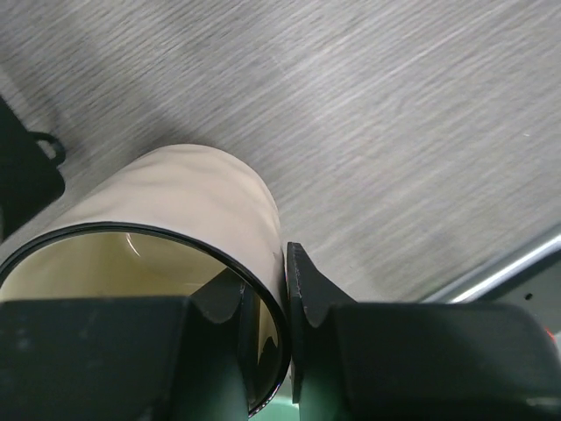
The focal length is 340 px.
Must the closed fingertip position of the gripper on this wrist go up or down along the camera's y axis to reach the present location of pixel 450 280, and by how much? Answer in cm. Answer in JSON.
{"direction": "down", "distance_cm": 3.3}

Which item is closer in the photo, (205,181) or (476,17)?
(205,181)

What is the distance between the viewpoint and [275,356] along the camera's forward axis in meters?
0.116

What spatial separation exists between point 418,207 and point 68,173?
0.204 metres

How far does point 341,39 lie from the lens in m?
0.175

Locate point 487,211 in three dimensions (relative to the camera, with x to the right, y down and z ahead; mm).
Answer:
(139, 1, 231)

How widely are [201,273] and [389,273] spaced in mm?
129

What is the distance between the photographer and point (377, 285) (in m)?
0.238

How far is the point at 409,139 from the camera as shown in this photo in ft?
0.662

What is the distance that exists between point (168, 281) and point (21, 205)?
0.081 m

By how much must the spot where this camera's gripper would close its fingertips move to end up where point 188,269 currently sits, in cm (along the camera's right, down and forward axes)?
(-4.7, 1.4, 3.4)

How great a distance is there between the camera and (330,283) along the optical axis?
0.095 m

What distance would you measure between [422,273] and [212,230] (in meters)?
0.187

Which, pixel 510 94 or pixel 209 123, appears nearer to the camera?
pixel 209 123

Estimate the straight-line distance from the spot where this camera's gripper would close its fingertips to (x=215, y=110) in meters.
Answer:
0.082

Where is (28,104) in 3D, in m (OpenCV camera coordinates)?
(-0.120, -0.050, 0.161)

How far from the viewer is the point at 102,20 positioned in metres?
0.155

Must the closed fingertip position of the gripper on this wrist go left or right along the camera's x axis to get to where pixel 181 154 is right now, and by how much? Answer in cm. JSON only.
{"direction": "left", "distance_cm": 4.3}

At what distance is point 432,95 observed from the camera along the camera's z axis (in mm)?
194

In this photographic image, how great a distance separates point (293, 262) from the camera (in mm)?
114

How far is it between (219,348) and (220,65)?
0.155 meters

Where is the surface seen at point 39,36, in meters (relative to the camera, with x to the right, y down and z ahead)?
(-0.109, -0.078, 0.153)

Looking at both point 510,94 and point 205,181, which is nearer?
point 205,181

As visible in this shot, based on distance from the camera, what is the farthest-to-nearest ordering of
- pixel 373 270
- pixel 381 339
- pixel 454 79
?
pixel 373 270 > pixel 454 79 > pixel 381 339

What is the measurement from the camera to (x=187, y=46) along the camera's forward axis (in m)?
0.165

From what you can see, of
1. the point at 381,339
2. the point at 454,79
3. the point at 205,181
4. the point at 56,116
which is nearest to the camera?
the point at 381,339

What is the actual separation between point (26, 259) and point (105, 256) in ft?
0.171
